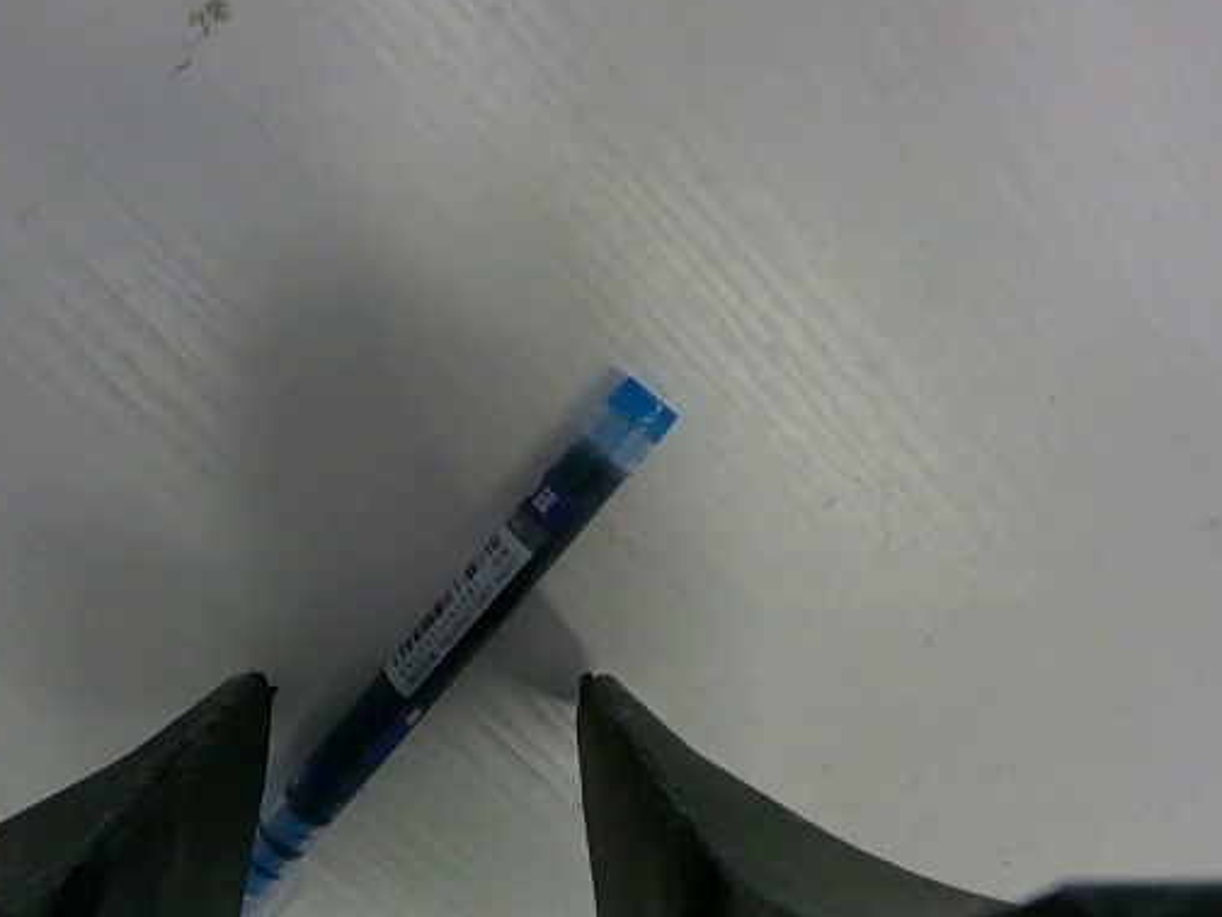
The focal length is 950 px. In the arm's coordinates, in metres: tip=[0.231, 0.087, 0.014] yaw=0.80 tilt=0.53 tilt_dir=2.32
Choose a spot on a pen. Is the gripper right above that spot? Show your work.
Pen: pixel (636, 420)
Spot straight below the gripper: (435, 695)
Gap right in the picture ≈ 0.029 m
Gap up in the picture ≈ 0.043 m
Picture right, in the arm's axes = (cos(yaw), sin(yaw)) = (cos(0.80), sin(0.80)) = (0.697, 0.717)
Picture up, in the arm's axes = (-sin(yaw), cos(yaw)) = (-0.717, 0.697)
Move = gap right × picture right + gap up × picture up = 0.029 × (0.697, 0.717) + 0.043 × (-0.717, 0.697) = (-0.011, 0.051) m
Target = tip + move = (0.231, 0.087) + (-0.011, 0.051) = (0.220, 0.138) m
Distance to move = √((-0.011)² + 0.051²) = 0.052 m
Lined up (within 0.02 m)? 0.052 ≥ 0.02, so no
